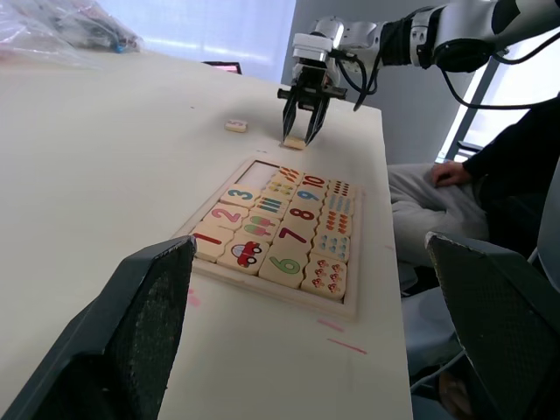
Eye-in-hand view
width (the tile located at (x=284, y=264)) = 2.7 centimeters.
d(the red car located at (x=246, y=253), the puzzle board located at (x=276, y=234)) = 3.6 centimeters.
